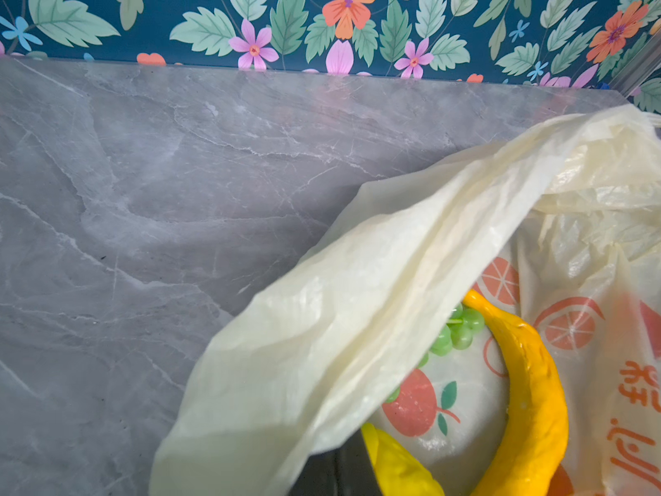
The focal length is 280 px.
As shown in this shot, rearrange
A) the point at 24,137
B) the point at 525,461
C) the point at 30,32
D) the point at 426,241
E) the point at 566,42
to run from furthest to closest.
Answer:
the point at 566,42 → the point at 30,32 → the point at 24,137 → the point at 525,461 → the point at 426,241

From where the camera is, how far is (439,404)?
196 millimetres

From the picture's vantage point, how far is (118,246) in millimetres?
220

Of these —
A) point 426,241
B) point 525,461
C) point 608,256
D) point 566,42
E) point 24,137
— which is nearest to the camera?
point 426,241

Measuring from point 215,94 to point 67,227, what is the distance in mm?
202

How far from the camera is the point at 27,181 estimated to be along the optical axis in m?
0.24

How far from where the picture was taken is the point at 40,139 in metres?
0.26

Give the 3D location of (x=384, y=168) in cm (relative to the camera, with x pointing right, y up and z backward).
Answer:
(6.1, 8.3, -31.2)

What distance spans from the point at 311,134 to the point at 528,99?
39.3cm

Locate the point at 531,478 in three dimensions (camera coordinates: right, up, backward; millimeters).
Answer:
(105, -112, -141)

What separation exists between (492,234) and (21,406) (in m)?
0.26

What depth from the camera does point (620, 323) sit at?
6.84 inches

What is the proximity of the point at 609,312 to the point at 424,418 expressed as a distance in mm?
142

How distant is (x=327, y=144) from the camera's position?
1.040ft

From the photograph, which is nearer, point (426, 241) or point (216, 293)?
point (426, 241)

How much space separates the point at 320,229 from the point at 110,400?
18.2 centimetres

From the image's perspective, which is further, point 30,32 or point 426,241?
point 30,32

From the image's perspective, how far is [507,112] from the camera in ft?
1.39

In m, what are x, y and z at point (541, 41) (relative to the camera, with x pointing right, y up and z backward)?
(0.355, 0.324, -0.458)

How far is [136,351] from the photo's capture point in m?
0.18

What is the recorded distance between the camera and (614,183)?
0.20 meters

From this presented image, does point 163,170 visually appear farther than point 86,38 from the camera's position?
No

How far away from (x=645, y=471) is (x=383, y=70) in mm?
485
